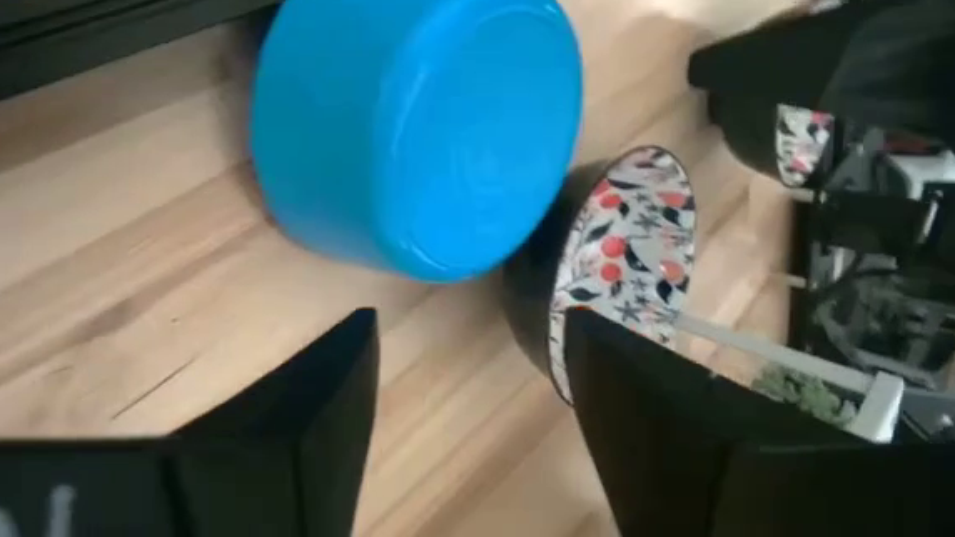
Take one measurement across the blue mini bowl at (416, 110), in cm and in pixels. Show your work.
Physical size ≈ 10.5 cm
Edges: (259, 64), (573, 146)
Size in the image = √((573 − 259)² + (146 − 64)²) = 325 px
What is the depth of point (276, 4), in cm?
16.2
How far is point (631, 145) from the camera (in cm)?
31.4
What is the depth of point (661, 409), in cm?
7.1
